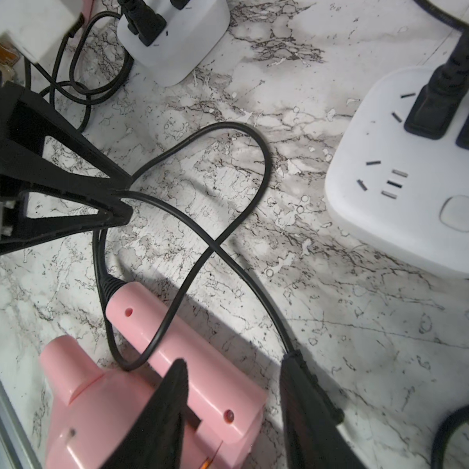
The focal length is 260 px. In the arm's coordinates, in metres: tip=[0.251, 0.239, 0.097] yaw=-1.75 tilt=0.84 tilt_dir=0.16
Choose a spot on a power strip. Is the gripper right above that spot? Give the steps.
Power strip: pixel (453, 209)
Where the gripper would land: (281, 351)
Gap right in the picture ~ 0.095 m
Gap up in the picture ~ 0.068 m
Picture right, in the arm's axes = (cos(yaw), sin(yaw)) = (cos(-1.75), sin(-1.75)) = (-0.178, -0.984)
Picture up, in the arm's axes = (-sin(yaw), cos(yaw)) = (0.984, -0.178)
Move = gap right * picture right + gap up * picture up = 0.095 * (-0.178, -0.984) + 0.068 * (0.984, -0.178) = (0.050, -0.106) m
New position = tip + move = (0.251, 0.239) + (0.050, -0.106) = (0.301, 0.133) m
Length of the move = sqrt(0.050**2 + (-0.106)**2) = 0.117 m
Lined up (within 0.02 m)? 0.117 >= 0.02, so no
